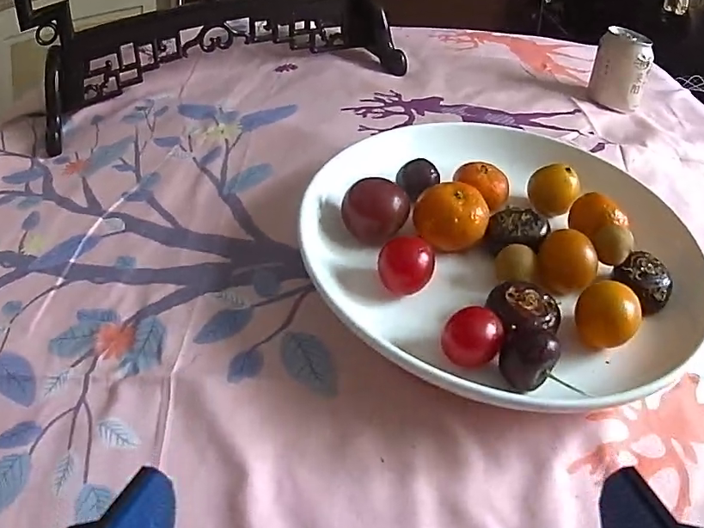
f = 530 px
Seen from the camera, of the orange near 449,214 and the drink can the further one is the drink can.
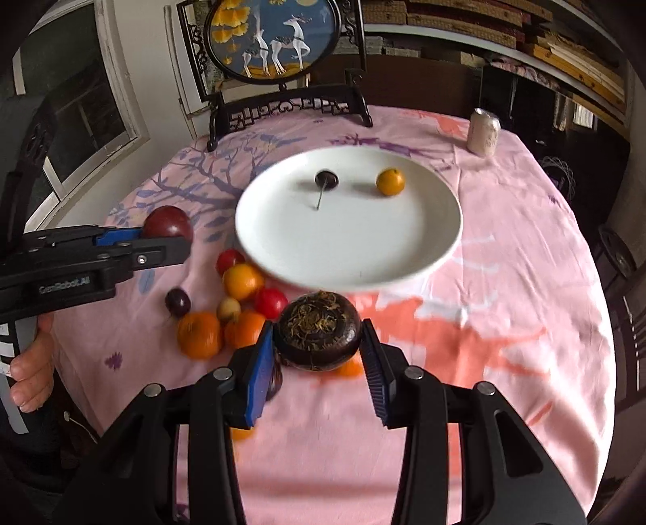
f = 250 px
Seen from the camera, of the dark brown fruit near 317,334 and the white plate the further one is the white plate.
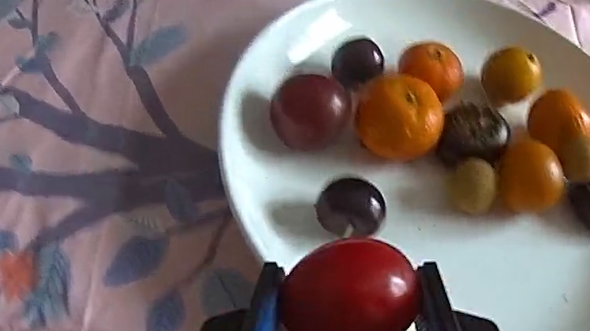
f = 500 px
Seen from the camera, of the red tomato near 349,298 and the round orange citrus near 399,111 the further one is the round orange citrus.
